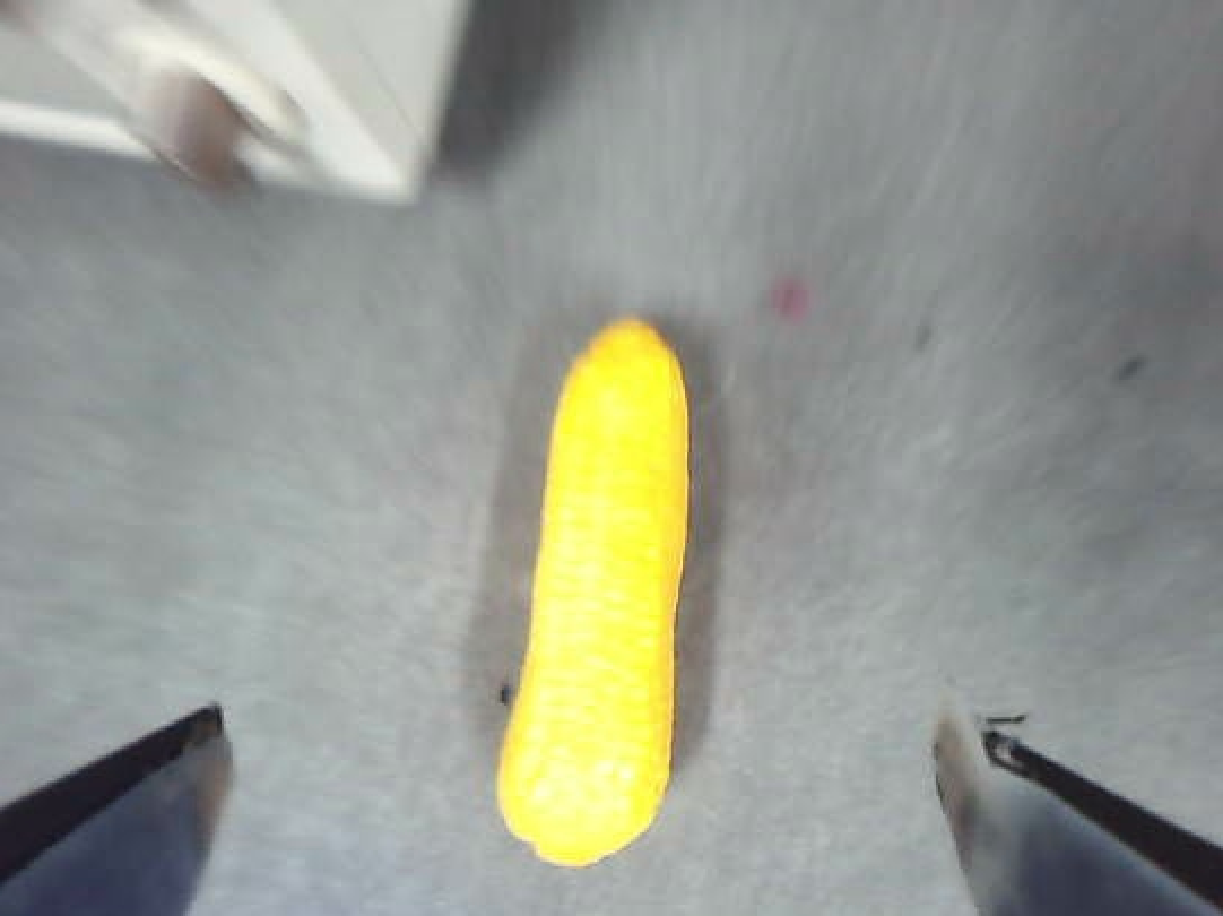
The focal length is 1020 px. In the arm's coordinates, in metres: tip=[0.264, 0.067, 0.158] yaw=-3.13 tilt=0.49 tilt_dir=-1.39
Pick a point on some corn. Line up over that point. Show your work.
Corn: at (600, 593)
Going straight down, the gripper lands at: (631, 700)
Offset right in the image ≈ -0.008 m
Offset up in the image ≈ 0.026 m
Image right, in the arm's axes = (cos(yaw), sin(yaw)) = (cos(-3.13), sin(-3.13)) = (-1.000, -0.012)
Image up, in the arm's axes = (-sin(yaw), cos(yaw)) = (0.012, -1.000)
Move = offset right · image right + offset up · image up = -0.008 · (-1.000, -0.012) + 0.026 · (0.012, -1.000) = (0.008, -0.026) m
Goal = tip + move = (0.264, 0.067) + (0.008, -0.026) = (0.272, 0.041) m
Length of the move = √(0.008² + (-0.026)²) = 0.027 m
Lined up before the move (within 0.02 m)? 0.027 ≥ 0.02, so no
